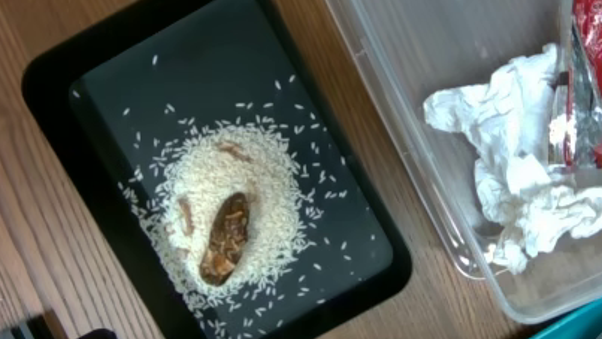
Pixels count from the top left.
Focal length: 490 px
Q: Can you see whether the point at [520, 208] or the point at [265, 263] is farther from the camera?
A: The point at [265, 263]
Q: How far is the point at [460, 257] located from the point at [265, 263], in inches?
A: 6.2 in
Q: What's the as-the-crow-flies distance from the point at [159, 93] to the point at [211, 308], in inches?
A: 6.8 in
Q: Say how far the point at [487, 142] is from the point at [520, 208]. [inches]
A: 2.0 in
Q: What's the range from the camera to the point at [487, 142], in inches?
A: 13.1 in
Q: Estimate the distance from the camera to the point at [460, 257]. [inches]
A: 14.9 in
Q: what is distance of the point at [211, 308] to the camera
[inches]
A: 15.5 in
